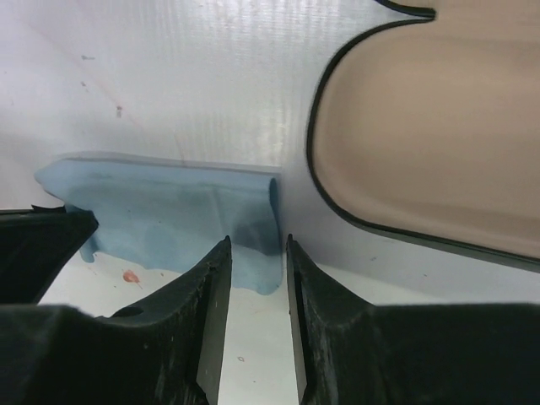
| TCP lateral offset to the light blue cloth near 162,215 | Left by 1.9 in. |
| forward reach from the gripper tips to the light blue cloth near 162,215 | 0.9 in. |
